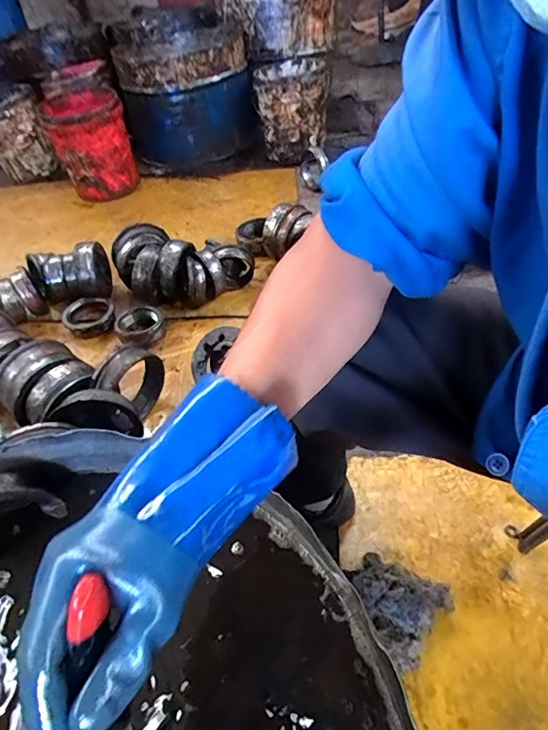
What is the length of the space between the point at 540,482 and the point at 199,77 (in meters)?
2.153

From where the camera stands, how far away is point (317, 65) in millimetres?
1929

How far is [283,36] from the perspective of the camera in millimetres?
2035

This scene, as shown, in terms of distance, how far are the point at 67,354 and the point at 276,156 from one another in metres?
1.519

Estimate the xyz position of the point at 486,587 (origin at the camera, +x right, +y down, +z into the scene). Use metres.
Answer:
(0.342, 0.357, 0.737)

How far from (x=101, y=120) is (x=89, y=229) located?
0.501 meters

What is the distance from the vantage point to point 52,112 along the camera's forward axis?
2090 mm

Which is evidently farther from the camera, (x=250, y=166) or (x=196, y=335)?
(x=250, y=166)

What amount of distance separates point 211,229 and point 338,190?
61.58 inches

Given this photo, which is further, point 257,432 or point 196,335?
point 196,335

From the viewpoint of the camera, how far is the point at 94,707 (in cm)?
23.2

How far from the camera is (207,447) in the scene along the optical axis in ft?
0.988

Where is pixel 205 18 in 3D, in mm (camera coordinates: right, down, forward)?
(-346, -1752, 2312)

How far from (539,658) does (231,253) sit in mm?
1130

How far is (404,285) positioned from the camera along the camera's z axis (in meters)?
0.369

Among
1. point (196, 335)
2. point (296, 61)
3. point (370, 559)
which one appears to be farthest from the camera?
point (296, 61)

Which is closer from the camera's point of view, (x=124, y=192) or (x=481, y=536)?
(x=481, y=536)

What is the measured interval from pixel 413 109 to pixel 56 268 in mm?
1395

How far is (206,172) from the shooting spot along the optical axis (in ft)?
7.098

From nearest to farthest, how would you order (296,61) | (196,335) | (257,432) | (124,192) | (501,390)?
(257,432), (501,390), (196,335), (296,61), (124,192)

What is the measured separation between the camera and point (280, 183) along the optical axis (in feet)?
6.390

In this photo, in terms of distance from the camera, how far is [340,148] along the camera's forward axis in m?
2.204

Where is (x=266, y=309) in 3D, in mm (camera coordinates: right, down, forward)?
(-6, -44, 364)
